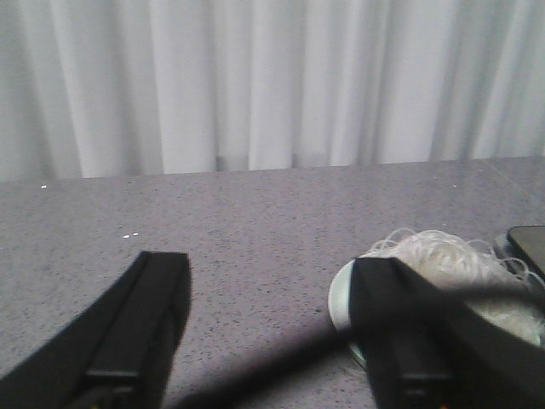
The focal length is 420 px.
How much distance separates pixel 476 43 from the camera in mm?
696

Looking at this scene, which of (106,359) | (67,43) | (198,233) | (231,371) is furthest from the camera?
(67,43)

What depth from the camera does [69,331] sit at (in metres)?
0.077

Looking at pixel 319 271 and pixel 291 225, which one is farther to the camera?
pixel 291 225

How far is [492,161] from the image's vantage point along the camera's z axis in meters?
0.752

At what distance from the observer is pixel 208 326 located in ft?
1.336

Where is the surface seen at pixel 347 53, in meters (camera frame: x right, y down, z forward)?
(0.116, -0.208, 0.658)

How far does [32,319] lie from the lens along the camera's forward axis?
0.420 meters

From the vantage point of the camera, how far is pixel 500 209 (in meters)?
0.600

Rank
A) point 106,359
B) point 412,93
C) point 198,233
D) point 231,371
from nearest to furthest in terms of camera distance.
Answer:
point 106,359
point 231,371
point 198,233
point 412,93

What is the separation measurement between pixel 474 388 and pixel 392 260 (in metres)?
0.040

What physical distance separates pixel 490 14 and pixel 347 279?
1.713 feet

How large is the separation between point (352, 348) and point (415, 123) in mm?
468

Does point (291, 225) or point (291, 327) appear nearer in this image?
point (291, 327)

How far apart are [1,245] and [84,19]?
336mm

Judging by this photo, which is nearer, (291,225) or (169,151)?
(291,225)

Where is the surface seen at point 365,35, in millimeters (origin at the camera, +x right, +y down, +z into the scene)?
(143, -233, 650)

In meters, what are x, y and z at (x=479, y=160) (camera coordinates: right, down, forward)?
(0.372, -0.045, 0.758)

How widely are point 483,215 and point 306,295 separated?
30.4 centimetres

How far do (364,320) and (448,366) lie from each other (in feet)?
0.075

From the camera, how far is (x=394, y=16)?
67.4cm

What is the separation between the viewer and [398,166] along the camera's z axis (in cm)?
73.9

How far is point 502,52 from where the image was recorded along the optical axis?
2.248 feet
